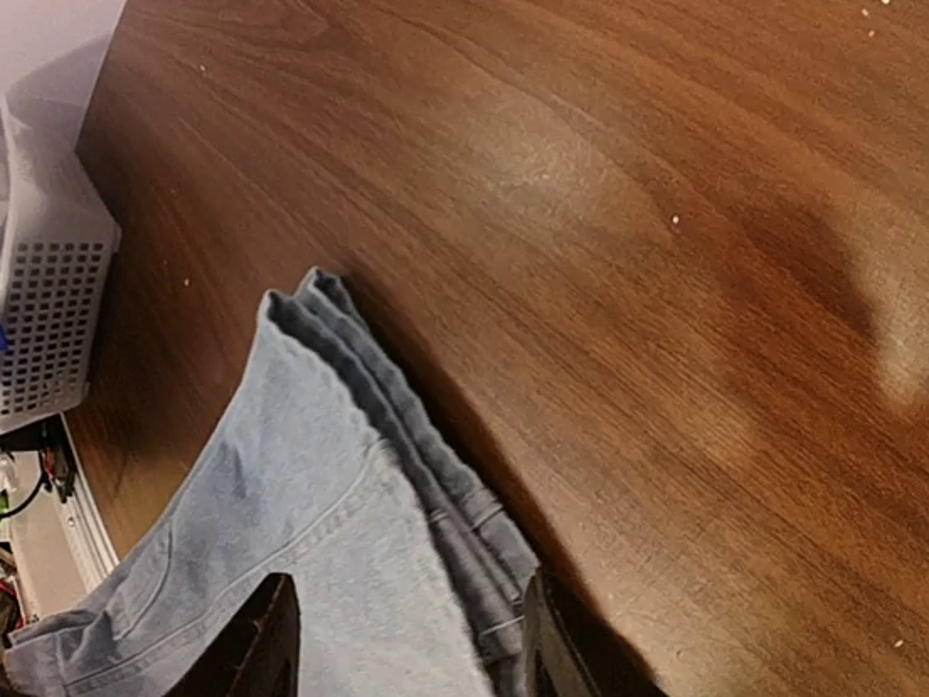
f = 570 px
**Of the two upright gridlines in a rule-of-thirds overlay, which one, right or left, is more distant from the denim at (323, 480)?**
Right.

**Were the white basket at (44, 236) exchanged with an item placed at the very middle of the picture, in which direction, left or right, would the item be carried?**
Left.

